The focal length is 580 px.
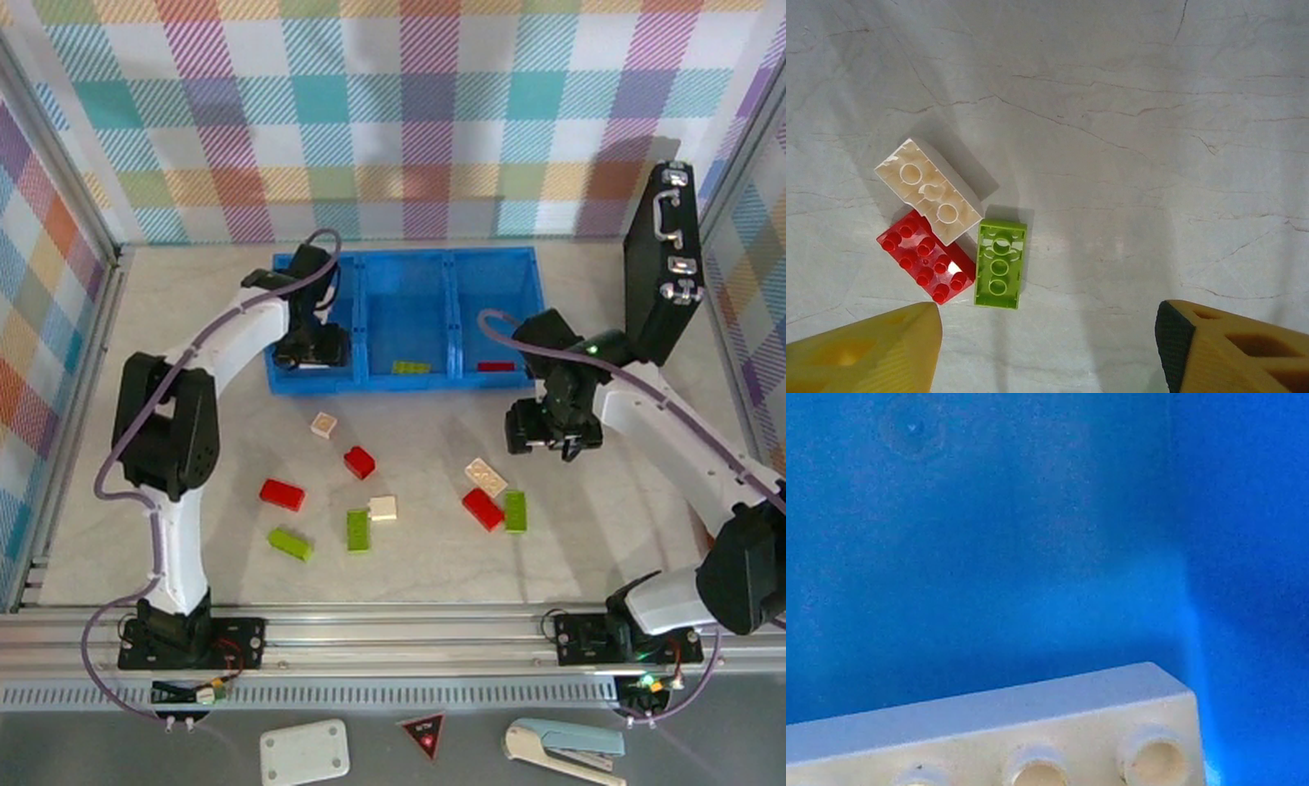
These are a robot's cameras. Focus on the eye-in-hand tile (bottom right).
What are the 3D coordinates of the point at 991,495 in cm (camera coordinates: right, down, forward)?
(-1.4, -2.3, 14.1)

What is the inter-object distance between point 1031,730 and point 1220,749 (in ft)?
0.261

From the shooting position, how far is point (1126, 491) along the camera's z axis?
5.71 inches

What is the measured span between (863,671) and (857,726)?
0.060 meters

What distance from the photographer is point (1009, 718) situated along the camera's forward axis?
80 millimetres

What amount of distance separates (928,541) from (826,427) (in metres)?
0.036

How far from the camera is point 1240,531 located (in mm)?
120

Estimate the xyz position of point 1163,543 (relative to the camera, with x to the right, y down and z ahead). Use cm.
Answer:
(2.8, -1.1, 14.8)

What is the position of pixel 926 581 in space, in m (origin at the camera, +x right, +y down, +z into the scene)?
(-0.030, -0.002, 0.142)

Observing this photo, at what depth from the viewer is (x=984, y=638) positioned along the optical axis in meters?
0.146

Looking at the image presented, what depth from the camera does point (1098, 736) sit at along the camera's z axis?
7.9 cm

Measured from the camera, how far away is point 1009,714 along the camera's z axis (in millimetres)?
82

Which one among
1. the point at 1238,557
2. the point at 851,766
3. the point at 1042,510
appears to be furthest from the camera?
the point at 1042,510

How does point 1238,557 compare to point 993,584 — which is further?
point 993,584

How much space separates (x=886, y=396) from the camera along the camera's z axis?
13.4cm

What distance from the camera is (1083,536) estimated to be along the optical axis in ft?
0.477

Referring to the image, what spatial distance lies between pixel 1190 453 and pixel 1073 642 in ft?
0.173

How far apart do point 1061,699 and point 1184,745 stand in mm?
18

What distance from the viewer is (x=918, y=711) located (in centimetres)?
8.9

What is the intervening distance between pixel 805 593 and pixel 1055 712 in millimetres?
86

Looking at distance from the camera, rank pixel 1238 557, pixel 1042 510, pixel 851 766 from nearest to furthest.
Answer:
pixel 851 766 → pixel 1238 557 → pixel 1042 510
